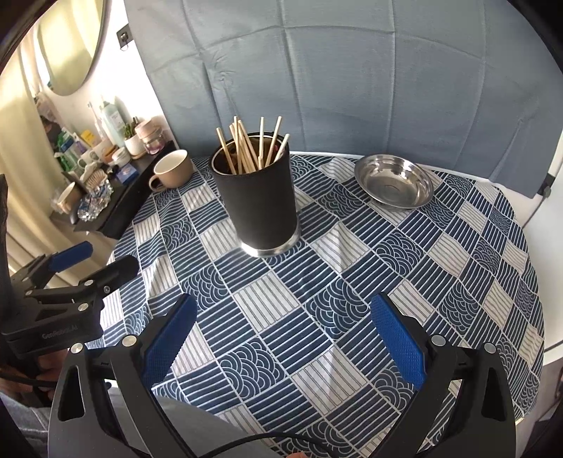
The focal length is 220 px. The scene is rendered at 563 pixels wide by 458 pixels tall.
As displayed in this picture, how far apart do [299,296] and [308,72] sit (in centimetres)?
41.1

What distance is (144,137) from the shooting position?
48.4 centimetres

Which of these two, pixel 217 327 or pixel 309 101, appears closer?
pixel 217 327

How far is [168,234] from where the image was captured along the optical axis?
1.357 ft

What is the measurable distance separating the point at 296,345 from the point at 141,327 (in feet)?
0.868

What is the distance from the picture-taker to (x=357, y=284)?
30.2 cm

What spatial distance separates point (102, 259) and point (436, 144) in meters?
0.871

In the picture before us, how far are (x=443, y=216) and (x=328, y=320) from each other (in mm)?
319

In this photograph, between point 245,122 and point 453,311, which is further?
point 245,122

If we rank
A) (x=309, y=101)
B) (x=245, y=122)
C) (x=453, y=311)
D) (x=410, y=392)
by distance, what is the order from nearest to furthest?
1. (x=410, y=392)
2. (x=453, y=311)
3. (x=309, y=101)
4. (x=245, y=122)

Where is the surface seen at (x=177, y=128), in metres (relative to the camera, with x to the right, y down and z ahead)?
(-0.299, -0.304, 0.521)

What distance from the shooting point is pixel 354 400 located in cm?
20.4

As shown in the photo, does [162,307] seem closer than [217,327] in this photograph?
No

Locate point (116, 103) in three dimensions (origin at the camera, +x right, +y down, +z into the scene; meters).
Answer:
(-0.533, -0.423, 0.452)

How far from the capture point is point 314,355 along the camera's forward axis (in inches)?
9.91

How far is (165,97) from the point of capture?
436 millimetres

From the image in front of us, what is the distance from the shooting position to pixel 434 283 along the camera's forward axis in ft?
0.908

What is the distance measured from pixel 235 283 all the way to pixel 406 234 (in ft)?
1.004

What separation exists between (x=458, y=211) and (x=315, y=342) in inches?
15.78

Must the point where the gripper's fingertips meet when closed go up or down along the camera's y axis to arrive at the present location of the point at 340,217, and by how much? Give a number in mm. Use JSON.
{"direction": "up", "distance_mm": 65}

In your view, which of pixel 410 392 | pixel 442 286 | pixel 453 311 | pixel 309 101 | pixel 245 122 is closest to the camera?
pixel 410 392

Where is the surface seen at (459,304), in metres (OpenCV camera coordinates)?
(0.286, 0.114, 0.245)

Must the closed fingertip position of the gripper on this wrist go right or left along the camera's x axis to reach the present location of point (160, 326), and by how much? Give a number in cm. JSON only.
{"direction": "left", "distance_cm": 5.3}

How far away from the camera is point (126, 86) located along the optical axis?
403mm

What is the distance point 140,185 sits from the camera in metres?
0.476

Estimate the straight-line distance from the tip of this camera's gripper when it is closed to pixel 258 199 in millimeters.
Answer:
159

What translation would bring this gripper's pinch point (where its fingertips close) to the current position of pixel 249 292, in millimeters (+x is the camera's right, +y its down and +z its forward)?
(-49, 52, 190)
